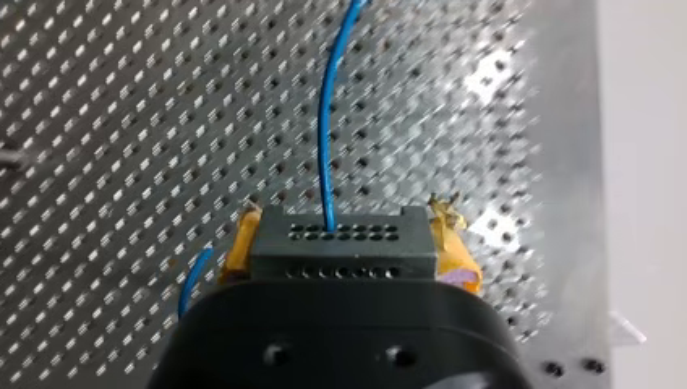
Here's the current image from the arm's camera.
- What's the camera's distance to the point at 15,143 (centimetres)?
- Estimated at 34.8 cm.
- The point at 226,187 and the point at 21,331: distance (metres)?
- Approximately 0.186 m.
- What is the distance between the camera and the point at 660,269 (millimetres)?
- That's 371 mm.
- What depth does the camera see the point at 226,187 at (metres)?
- Somewhere near 0.356 m.
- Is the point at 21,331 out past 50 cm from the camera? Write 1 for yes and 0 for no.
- 0
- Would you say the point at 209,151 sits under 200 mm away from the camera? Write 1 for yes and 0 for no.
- 0
